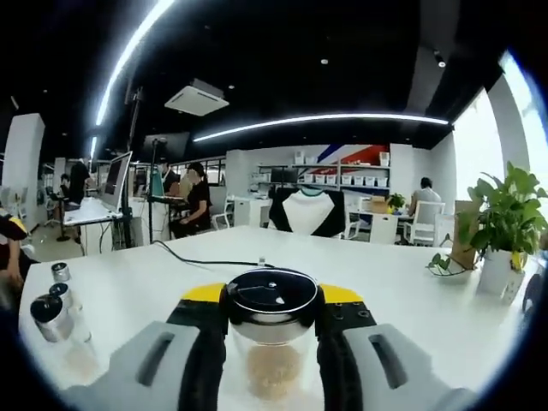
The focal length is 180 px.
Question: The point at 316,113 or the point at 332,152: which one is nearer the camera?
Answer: point at 316,113

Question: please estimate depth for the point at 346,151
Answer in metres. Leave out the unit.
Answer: 4.68

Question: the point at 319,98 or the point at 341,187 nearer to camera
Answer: point at 319,98

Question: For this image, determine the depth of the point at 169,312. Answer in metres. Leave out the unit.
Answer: 0.25

